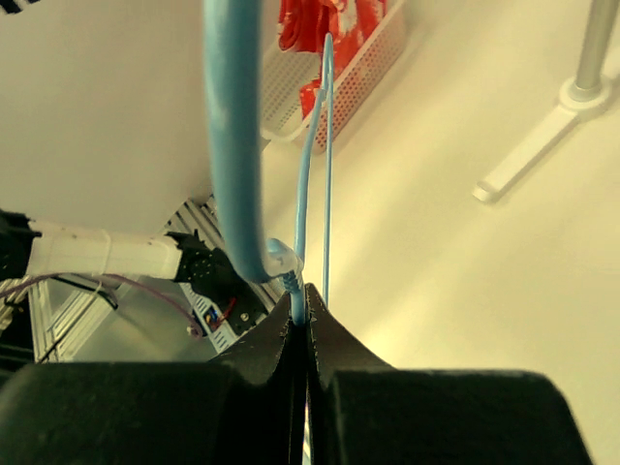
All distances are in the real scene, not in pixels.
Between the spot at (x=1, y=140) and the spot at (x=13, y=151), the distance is 23 mm.
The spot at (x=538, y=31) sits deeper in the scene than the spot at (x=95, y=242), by 83 mm.
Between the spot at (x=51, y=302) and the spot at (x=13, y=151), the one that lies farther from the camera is the spot at (x=51, y=302).
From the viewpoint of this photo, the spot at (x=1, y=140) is 656 mm away.
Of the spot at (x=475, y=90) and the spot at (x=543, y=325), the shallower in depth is the spot at (x=543, y=325).
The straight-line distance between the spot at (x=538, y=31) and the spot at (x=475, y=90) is 126 mm.
